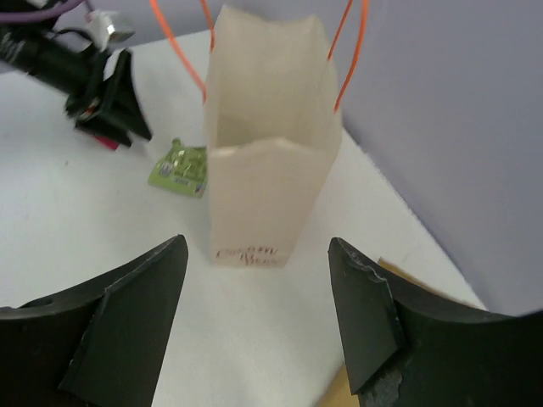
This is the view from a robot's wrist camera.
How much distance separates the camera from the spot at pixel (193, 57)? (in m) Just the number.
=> 0.715
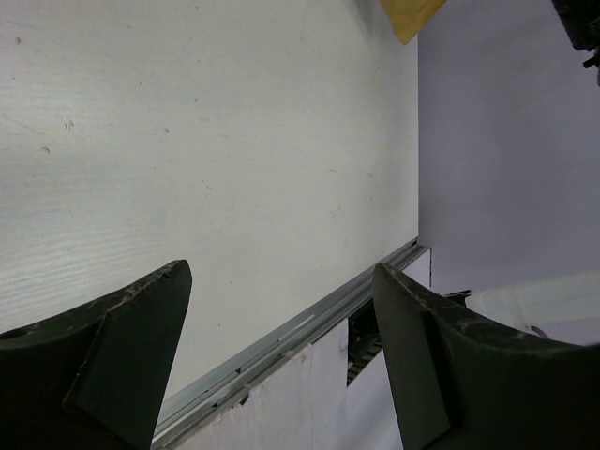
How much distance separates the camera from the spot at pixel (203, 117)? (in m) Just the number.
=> 0.291
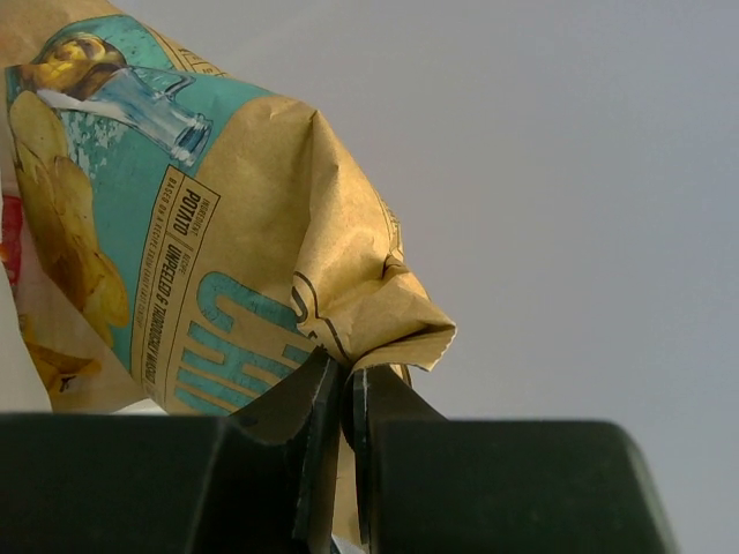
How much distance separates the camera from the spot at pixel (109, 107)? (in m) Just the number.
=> 0.163
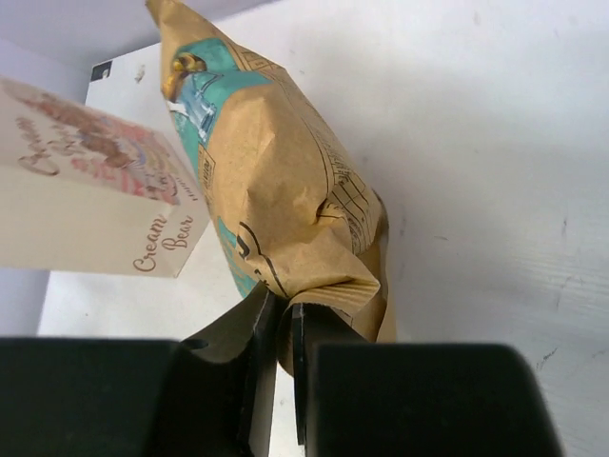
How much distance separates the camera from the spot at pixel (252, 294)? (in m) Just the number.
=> 0.113
